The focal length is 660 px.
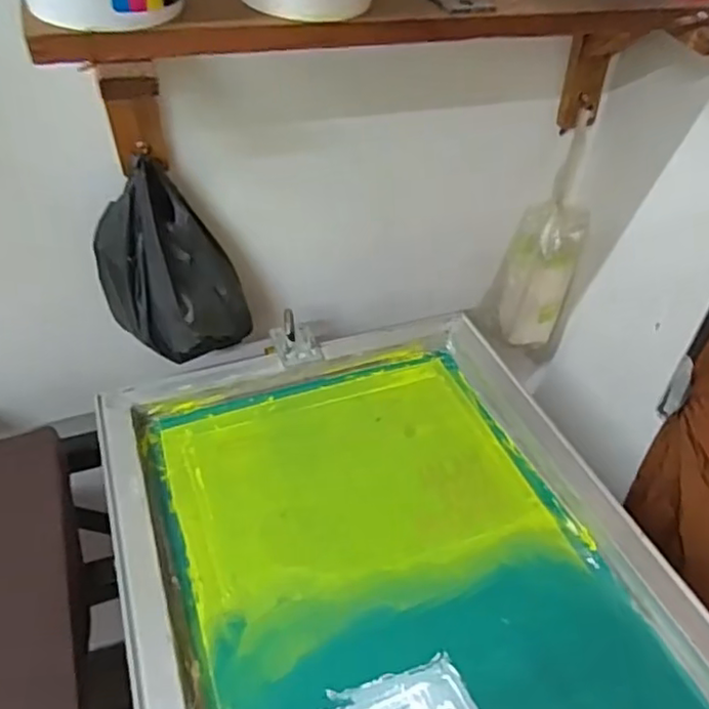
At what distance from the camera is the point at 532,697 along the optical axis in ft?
1.71

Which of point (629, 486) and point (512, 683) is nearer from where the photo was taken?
point (512, 683)

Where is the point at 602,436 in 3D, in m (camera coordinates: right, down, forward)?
(0.397, 0.132, 1.021)

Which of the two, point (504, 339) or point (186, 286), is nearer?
point (186, 286)

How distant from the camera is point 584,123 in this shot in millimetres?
865

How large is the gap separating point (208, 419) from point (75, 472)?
0.16 m

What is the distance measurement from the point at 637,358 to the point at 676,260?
16.0 centimetres

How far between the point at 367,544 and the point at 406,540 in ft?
0.13

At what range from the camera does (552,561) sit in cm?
61.1

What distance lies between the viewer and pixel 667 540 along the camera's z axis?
2.921 feet

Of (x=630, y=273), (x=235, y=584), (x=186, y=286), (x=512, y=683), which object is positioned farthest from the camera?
(x=630, y=273)

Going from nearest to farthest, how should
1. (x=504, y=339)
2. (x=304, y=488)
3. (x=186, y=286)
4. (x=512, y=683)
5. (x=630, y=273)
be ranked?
(x=512, y=683), (x=304, y=488), (x=186, y=286), (x=630, y=273), (x=504, y=339)

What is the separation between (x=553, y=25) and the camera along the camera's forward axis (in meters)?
0.57

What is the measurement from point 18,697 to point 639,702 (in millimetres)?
499

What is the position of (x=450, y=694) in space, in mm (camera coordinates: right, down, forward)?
(79, 279, 524)

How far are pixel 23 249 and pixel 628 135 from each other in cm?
83.5

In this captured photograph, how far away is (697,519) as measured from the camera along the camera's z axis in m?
0.85

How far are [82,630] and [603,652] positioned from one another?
1.605 feet

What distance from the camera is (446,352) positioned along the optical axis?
33.82 inches

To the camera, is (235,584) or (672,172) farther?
(672,172)

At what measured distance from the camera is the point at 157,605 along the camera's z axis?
562mm

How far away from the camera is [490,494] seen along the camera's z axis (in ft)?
2.22

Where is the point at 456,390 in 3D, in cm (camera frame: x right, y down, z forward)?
(12.7, 4.6, 80.7)
